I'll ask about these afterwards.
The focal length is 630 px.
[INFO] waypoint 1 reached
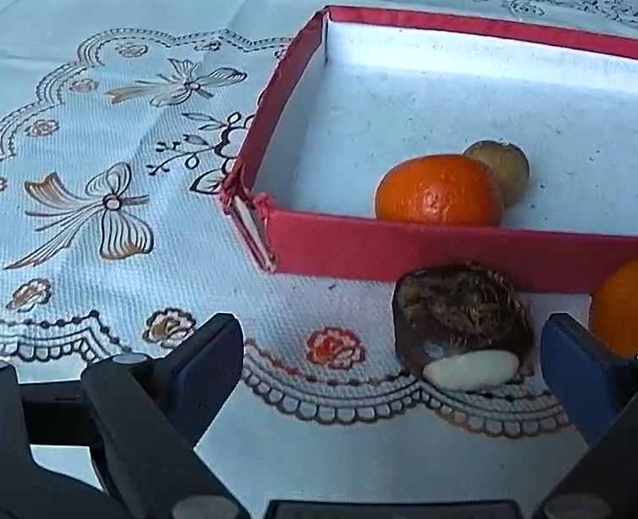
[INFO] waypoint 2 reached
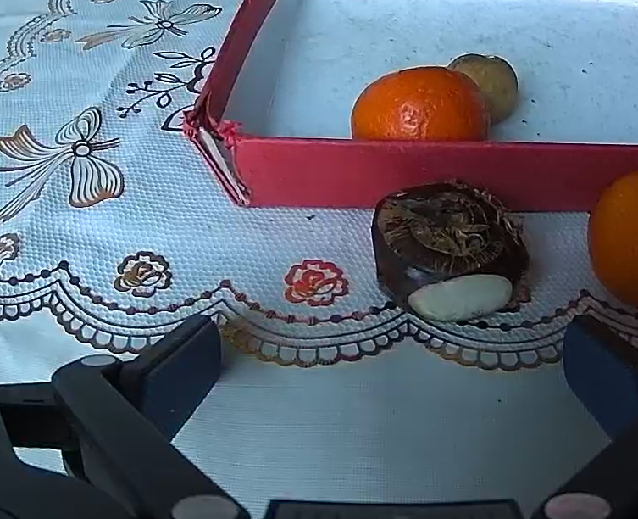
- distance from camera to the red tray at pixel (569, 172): 17.8 centimeters.
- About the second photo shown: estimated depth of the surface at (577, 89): 25.1 centimeters.
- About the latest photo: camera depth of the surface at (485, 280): 15.8 centimeters.
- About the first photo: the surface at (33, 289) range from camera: 20.8 centimeters.
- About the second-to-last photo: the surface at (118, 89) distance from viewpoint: 32.9 centimeters.
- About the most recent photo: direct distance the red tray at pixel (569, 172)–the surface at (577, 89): 9.5 centimeters.
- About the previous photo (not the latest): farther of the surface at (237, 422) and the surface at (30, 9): The surface at (30, 9).
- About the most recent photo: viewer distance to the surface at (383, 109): 18.4 centimeters.
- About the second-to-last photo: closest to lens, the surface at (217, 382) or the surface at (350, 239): The surface at (217, 382).
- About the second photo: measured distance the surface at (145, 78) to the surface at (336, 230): 13.0 centimeters.
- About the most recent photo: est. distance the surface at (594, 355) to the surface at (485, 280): 4.7 centimeters.
